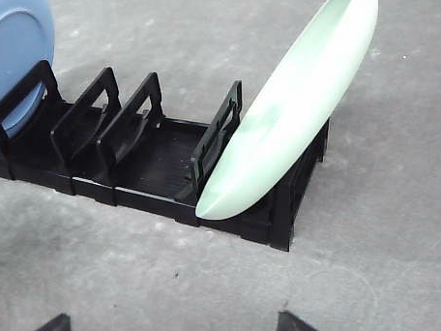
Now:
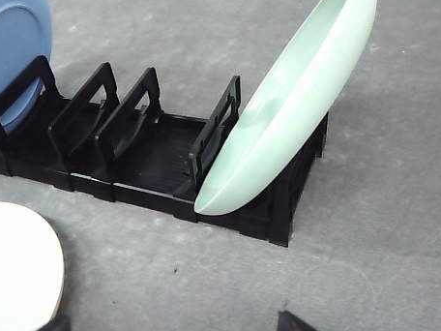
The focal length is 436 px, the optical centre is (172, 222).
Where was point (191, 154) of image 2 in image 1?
[192, 158]
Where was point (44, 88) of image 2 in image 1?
[46, 92]
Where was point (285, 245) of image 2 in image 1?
[286, 249]
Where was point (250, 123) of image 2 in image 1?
[251, 129]
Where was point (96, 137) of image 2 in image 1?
[98, 142]
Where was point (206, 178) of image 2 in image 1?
[207, 183]
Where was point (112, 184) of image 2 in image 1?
[114, 188]
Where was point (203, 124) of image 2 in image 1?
[205, 129]
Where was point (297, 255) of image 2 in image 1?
[298, 259]
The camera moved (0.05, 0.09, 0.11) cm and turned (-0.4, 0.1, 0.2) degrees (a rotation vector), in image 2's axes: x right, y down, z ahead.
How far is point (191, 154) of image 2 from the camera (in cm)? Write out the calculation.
In image 1: (192, 158)
Lens distortion: small
Without the rotation = (192, 158) rotated by (0.4, -0.1, -0.2) degrees = (191, 155)
Disparity in y = 155 - 154 = 1 px, too small to triangulate
Depth by eye: about 34.0 cm
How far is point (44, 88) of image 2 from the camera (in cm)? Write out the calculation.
In image 1: (46, 92)
Lens distortion: small
Without the rotation = (46, 92) rotated by (0.4, -0.1, -0.2) degrees = (44, 89)
Disparity in y = 89 - 88 = 1 px, too small to triangulate
Depth by eye: about 51.1 cm
